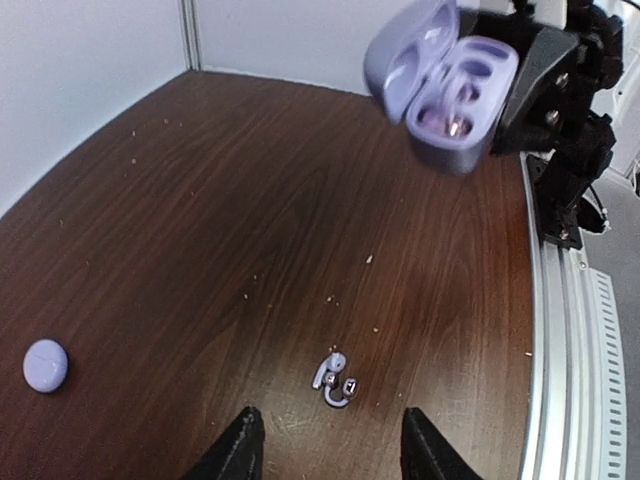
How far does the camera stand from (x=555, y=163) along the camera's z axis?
0.370 metres

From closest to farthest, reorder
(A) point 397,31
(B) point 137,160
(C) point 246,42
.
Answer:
(A) point 397,31 → (B) point 137,160 → (C) point 246,42

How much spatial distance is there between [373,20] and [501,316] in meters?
0.536

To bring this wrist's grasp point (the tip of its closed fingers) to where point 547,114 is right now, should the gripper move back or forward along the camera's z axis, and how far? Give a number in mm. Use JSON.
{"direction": "forward", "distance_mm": 31}

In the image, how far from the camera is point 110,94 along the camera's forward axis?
0.500 m

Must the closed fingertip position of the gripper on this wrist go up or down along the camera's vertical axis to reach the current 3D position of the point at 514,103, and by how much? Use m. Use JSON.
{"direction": "up", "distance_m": 0.104}

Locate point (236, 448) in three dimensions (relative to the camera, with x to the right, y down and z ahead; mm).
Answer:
(-22, 47, 68)

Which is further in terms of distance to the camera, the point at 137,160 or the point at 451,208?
the point at 137,160

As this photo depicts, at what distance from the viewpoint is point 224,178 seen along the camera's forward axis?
40.0 cm

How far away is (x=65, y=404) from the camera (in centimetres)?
21.0

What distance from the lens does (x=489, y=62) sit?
9.8 cm

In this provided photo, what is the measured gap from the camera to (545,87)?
0.107m

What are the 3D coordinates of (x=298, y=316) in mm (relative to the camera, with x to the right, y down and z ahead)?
(-26, 58, 288)

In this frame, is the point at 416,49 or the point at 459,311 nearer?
the point at 416,49

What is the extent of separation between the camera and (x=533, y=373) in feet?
0.847

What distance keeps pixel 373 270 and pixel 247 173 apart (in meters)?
0.204

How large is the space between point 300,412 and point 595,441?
0.275 meters

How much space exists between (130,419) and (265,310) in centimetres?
15.2

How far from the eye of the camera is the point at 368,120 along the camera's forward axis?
513mm

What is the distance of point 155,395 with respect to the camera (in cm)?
23.1

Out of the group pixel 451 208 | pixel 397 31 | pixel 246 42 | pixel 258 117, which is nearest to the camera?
pixel 397 31

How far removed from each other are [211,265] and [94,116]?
44.3cm

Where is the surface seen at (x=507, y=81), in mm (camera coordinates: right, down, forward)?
(62, -58, 95)

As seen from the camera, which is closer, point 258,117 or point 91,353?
point 91,353

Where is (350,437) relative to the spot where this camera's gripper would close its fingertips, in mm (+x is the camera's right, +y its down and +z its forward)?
(15, 87, 131)

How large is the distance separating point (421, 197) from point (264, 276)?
213 millimetres

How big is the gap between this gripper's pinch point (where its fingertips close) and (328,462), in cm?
15.6
